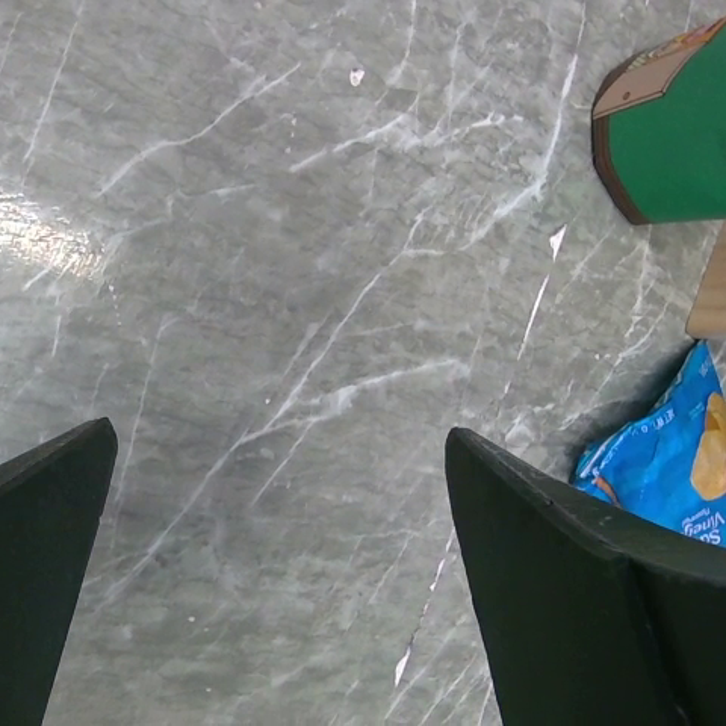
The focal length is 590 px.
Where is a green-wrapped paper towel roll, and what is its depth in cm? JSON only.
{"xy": [690, 114], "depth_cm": 33.9}
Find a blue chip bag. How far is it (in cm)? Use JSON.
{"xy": [670, 468], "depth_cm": 40.1}
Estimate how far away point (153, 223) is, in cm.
29.6
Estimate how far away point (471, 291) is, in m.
0.38
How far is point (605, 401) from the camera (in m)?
0.43
